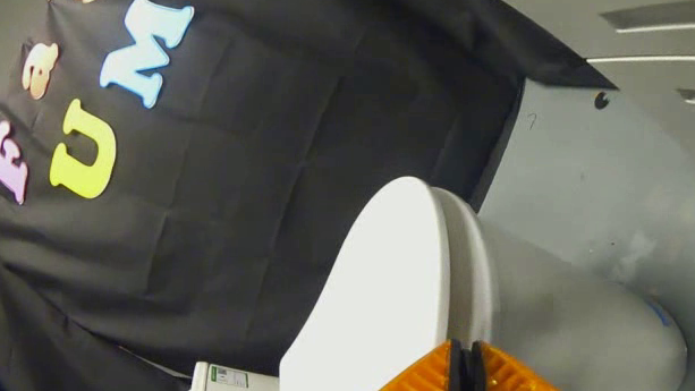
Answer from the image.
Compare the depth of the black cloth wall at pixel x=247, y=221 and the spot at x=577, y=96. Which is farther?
The black cloth wall at pixel x=247, y=221 lies farther out.
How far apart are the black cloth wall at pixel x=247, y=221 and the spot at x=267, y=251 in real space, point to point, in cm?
Just about 11 centimetres.
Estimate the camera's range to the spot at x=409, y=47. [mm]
Looks like 1067 millimetres.
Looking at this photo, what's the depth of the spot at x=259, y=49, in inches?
It's about 41 inches away.
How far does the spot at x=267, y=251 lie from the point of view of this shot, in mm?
1105 millimetres or so.
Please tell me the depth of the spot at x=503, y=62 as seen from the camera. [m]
The camera is 1.05 metres from the spot at x=503, y=62.
